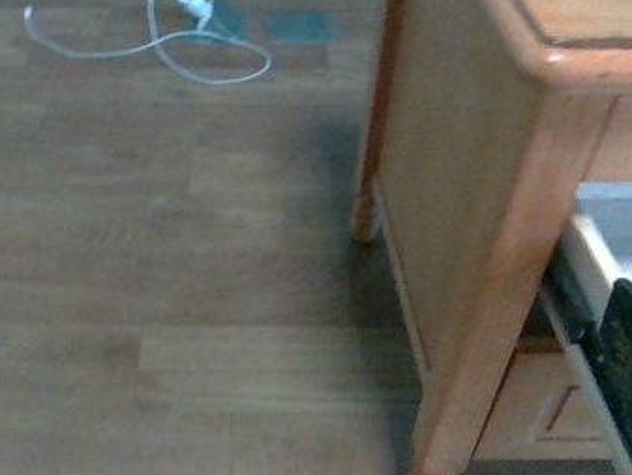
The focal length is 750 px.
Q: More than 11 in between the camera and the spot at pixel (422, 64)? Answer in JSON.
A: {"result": true}
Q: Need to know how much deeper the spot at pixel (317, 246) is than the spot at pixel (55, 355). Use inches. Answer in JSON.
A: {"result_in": 6.4}
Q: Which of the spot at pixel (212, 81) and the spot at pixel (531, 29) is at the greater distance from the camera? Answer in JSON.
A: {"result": "spot at pixel (212, 81)"}
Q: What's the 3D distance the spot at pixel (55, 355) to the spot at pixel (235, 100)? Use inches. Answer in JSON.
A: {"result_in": 21.8}
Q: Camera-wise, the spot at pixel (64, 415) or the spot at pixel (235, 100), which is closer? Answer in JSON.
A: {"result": "spot at pixel (64, 415)"}
